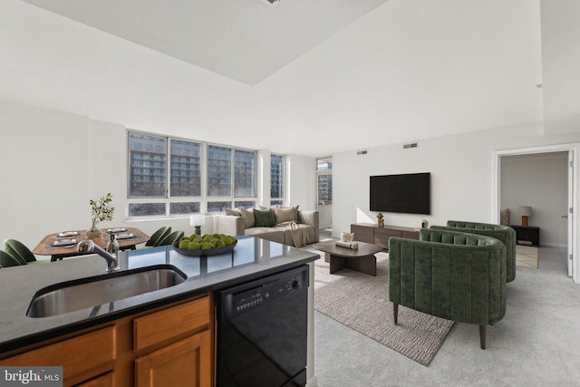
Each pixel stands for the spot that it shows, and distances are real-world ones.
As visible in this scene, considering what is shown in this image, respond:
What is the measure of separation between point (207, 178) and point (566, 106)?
5.85 metres

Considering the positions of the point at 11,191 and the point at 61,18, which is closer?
the point at 61,18

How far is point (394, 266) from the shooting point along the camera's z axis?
225cm

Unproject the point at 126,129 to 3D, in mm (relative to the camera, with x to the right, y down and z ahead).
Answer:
(-3123, -1228, 4551)

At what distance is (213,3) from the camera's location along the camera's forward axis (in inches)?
46.3

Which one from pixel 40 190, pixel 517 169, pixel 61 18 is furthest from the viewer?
pixel 517 169

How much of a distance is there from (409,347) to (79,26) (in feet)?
11.6

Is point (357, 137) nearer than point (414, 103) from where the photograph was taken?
No

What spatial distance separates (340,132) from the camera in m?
4.68

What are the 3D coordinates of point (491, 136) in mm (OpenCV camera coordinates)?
(3658, -1036, 4324)

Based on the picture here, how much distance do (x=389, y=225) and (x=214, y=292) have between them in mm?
5418

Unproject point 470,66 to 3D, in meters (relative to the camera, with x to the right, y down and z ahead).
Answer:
(1.70, -1.19, 2.24)

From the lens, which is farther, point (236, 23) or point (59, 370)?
point (236, 23)

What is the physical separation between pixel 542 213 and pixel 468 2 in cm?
671

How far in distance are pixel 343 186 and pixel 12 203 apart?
634 centimetres

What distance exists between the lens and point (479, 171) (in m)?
4.45

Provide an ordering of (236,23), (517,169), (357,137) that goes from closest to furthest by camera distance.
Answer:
(236,23), (357,137), (517,169)

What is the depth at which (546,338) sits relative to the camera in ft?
6.79

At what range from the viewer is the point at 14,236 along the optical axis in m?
3.38

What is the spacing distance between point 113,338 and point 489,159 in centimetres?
563

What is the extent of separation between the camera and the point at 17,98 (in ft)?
10.3

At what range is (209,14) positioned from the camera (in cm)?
125

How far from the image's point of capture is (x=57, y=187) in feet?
11.9
